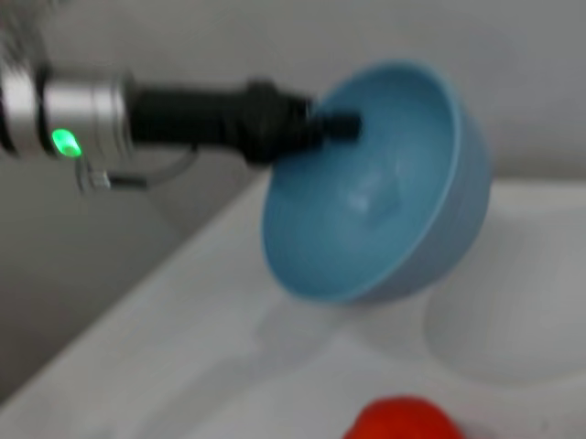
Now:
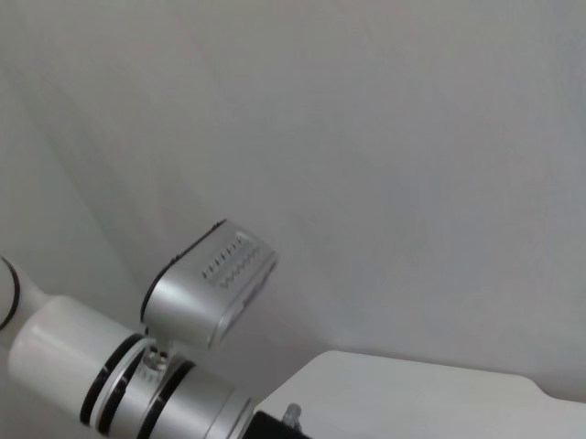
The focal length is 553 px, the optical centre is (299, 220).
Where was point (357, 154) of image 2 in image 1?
out of view
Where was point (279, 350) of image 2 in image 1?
[230, 166]
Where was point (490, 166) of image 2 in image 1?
out of view
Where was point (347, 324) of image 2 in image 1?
hidden
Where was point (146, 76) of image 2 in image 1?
out of view
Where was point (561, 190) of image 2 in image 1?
out of view
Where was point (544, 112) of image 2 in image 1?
out of view
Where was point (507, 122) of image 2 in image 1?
out of view
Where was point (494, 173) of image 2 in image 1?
out of view
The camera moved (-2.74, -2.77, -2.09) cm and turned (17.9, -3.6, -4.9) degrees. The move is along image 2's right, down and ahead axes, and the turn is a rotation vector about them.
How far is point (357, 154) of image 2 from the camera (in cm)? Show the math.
Same point in image 1: out of view, so can't triangulate
Estimated depth ≈ 53.2 cm
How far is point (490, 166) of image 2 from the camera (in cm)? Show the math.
Same point in image 1: out of view, so can't triangulate
Estimated depth ≈ 44.4 cm
